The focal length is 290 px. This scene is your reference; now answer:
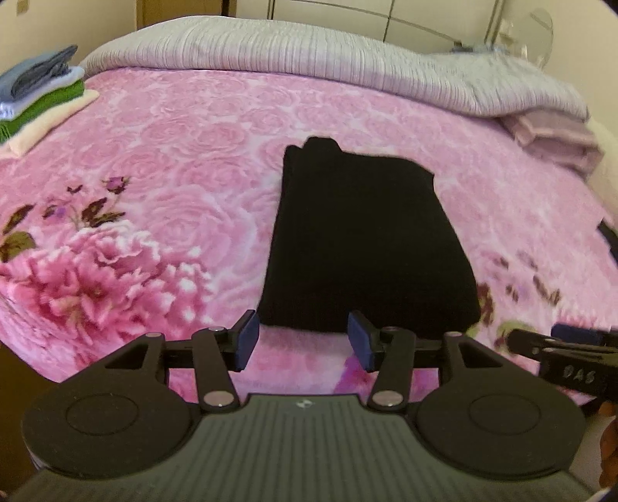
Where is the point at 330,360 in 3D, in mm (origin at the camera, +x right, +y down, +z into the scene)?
(23, 97, 232)

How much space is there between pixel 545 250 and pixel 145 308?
607 mm

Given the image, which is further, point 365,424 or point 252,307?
point 252,307

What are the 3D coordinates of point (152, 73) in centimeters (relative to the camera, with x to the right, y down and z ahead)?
(-49.2, -56.3, 71.4)

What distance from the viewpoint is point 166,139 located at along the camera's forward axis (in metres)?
0.44

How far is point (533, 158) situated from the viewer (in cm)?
74.0

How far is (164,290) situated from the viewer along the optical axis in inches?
9.59

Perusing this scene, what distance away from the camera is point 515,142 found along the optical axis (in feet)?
2.61

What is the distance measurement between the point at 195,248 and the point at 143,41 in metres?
0.93

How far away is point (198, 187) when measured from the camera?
0.35 m

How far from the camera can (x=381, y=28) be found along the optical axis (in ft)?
5.65

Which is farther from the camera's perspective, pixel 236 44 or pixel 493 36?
pixel 493 36

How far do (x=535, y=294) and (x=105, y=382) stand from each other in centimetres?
46.7

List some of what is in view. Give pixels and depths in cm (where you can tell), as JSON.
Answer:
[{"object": "pink flowered blanket", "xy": [185, 162], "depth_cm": 39.2}, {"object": "folded black garment", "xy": [363, 239], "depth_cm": 25.3}, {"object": "folded mauve cloth", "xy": [556, 139]}, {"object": "grey ribbed quilt", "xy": [309, 50], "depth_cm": 72.3}]

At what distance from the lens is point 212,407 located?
0.185 feet

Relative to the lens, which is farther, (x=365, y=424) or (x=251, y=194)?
(x=251, y=194)

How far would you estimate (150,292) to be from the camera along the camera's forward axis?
0.24 metres

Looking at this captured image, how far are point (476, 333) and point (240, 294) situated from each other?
0.832 feet
